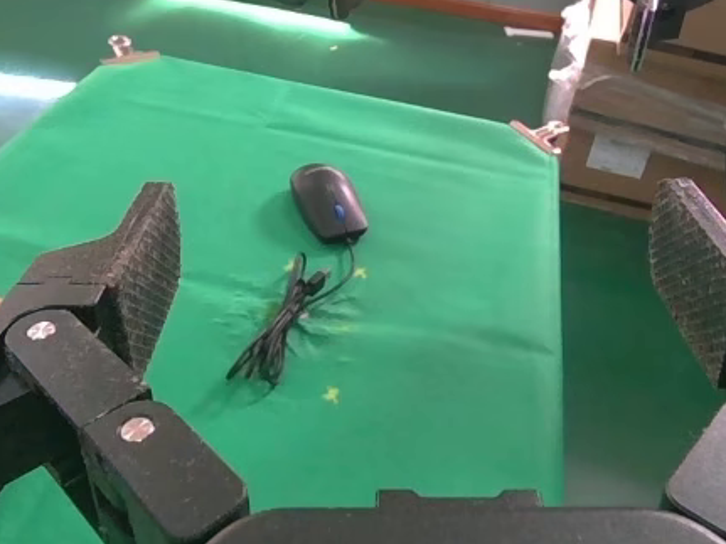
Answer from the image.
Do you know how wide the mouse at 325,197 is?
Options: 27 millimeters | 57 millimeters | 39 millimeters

57 millimeters

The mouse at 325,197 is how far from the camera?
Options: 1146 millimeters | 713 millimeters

713 millimeters

